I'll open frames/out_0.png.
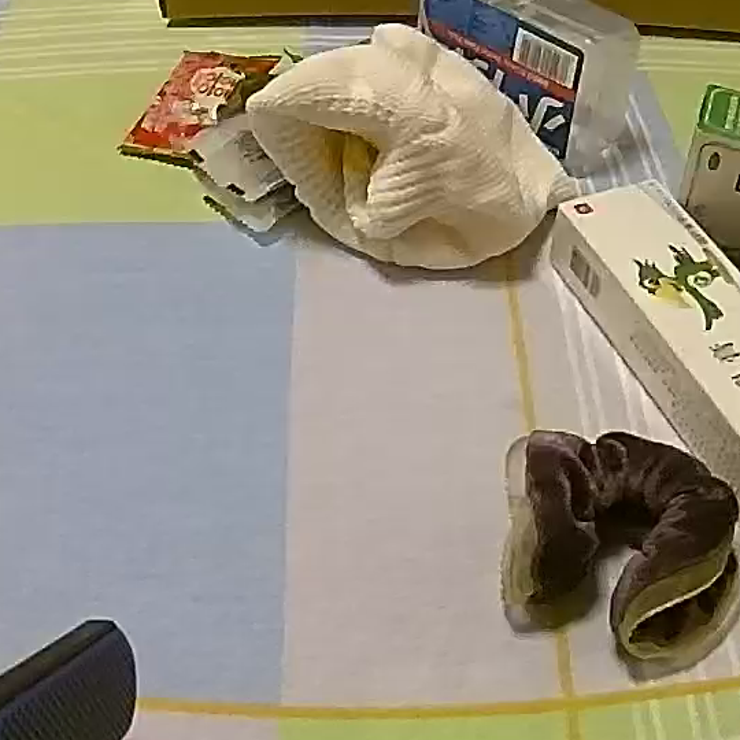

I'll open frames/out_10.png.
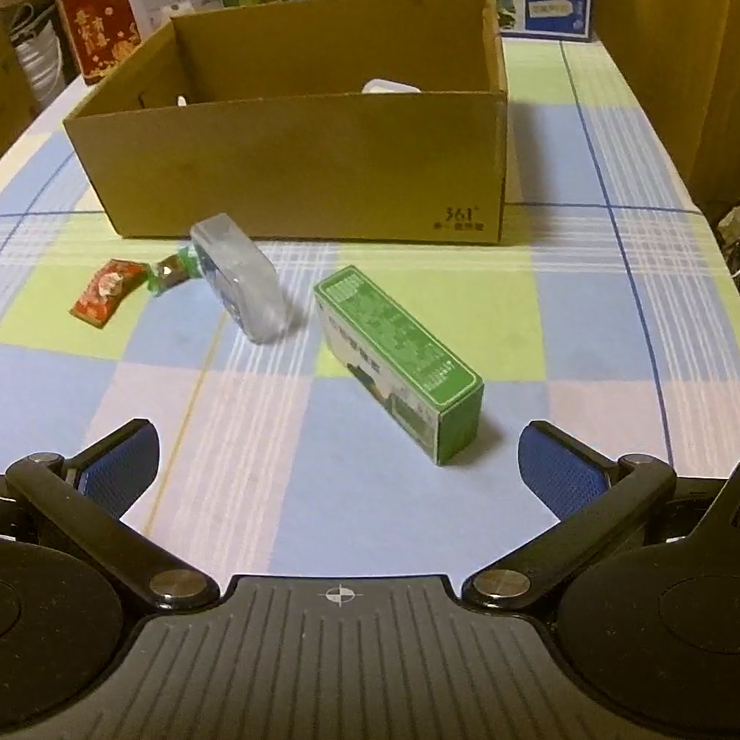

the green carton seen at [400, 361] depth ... 11.2 inches
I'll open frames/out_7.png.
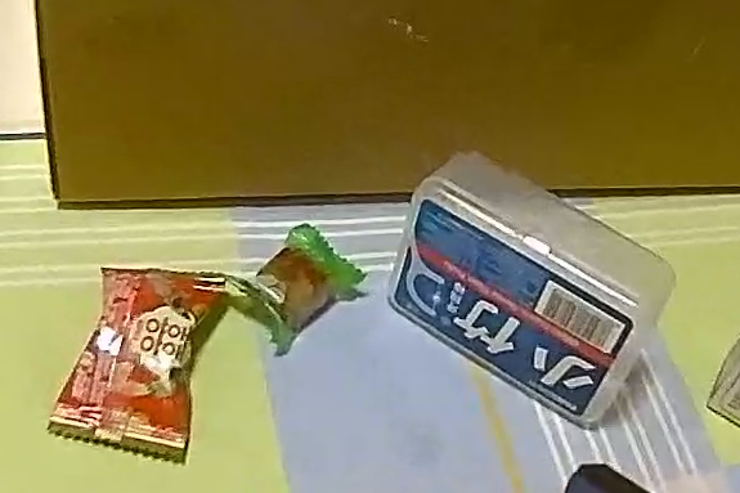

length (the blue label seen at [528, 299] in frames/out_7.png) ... 3.0 inches
